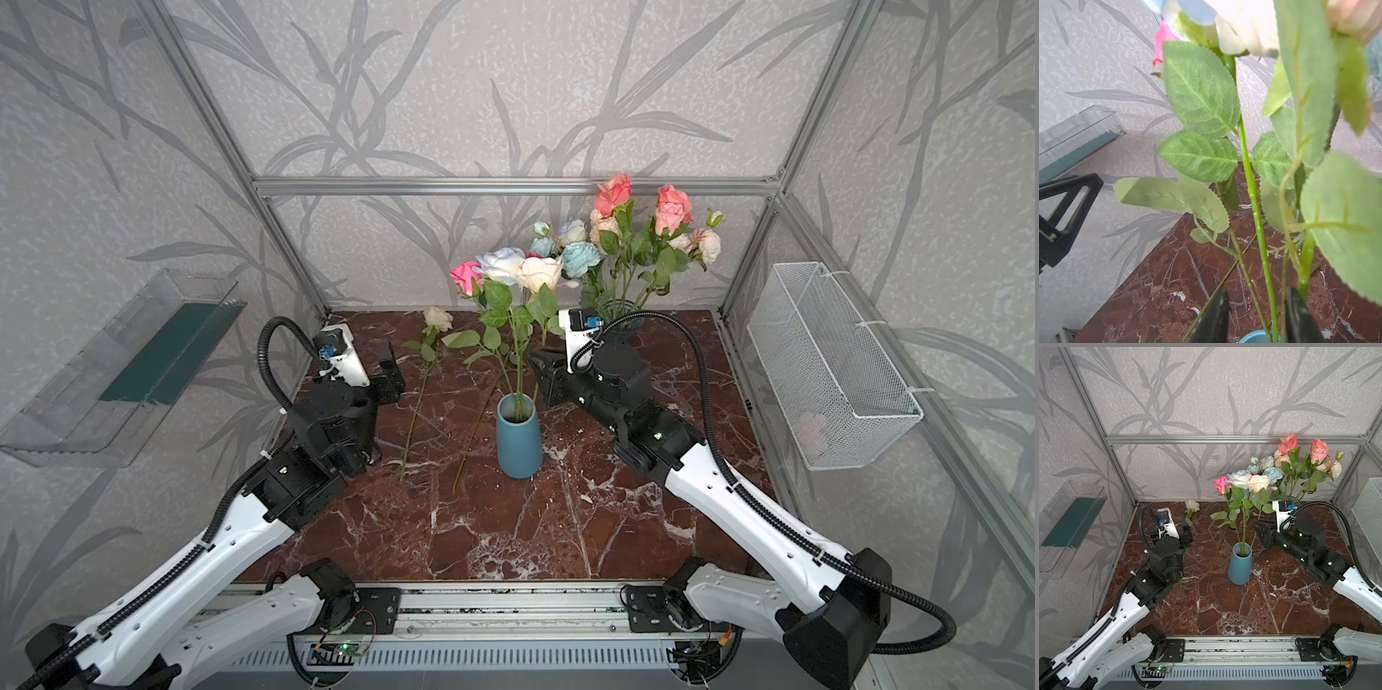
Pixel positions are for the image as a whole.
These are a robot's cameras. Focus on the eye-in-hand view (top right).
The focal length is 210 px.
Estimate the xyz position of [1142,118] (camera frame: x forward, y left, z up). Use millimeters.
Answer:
(740, 204, 155)

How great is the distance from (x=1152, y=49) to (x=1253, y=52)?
2.399 feet

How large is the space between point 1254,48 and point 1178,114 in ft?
0.207

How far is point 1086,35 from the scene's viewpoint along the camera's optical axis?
63.2cm

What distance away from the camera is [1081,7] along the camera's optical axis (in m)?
0.620

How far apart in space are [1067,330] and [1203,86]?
31.77 inches

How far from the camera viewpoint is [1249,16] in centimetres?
8.4

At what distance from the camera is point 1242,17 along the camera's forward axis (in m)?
0.085

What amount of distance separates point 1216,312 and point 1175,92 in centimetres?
11.0

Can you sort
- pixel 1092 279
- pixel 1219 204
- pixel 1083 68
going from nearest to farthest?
pixel 1219 204, pixel 1083 68, pixel 1092 279

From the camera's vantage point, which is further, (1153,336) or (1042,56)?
(1042,56)

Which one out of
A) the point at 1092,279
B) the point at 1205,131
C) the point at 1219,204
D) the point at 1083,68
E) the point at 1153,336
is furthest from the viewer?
the point at 1092,279

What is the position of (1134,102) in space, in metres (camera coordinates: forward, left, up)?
(0.717, 0.221, 0.196)

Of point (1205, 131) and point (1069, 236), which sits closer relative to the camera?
point (1205, 131)

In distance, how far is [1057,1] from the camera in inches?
23.37

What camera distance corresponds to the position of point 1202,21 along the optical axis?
94 mm

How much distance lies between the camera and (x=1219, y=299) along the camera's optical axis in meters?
0.085

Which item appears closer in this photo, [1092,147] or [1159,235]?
[1092,147]

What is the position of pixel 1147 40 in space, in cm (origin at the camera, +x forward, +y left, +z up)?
(71.6, 18.3, 37.5)

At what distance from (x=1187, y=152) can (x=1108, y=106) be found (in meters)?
0.618

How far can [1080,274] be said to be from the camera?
27.26 inches

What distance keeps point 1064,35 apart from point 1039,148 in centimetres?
26.3

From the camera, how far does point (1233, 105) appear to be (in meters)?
0.120
